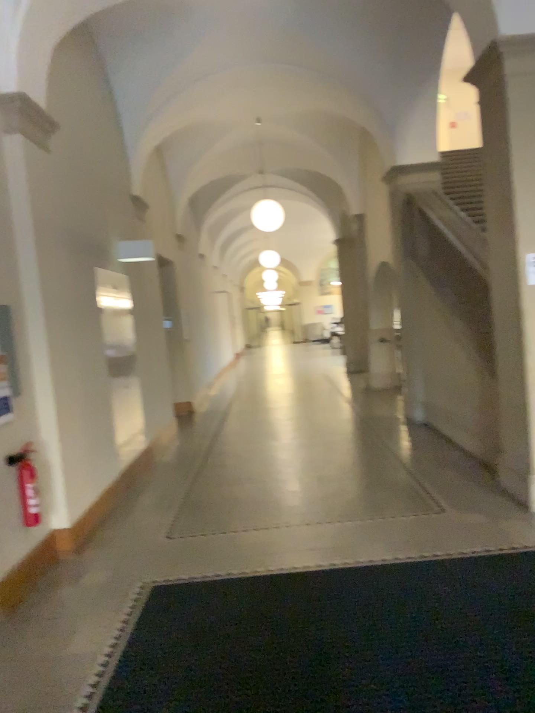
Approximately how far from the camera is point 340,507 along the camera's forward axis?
15.1ft

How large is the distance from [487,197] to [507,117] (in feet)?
1.96

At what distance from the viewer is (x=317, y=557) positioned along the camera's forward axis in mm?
3746

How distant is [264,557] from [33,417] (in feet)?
5.96

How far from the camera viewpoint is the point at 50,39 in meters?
4.44

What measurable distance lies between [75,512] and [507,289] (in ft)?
12.0

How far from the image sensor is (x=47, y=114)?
447cm

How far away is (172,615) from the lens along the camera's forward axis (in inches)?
125

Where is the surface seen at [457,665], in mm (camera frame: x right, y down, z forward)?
(817, 1358, 2518)

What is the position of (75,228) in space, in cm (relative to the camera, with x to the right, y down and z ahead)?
(-159, -100, 488)

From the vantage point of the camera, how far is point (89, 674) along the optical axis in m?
2.70

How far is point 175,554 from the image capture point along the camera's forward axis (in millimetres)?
4023

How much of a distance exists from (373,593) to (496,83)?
138 inches

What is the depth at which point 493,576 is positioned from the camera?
3.25m

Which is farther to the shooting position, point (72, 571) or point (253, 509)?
point (253, 509)

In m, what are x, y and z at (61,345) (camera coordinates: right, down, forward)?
(-1.54, -0.03, 4.42)

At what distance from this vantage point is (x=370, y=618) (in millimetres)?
2959

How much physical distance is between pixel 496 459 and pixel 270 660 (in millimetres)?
2995

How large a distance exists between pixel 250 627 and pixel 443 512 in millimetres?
1882
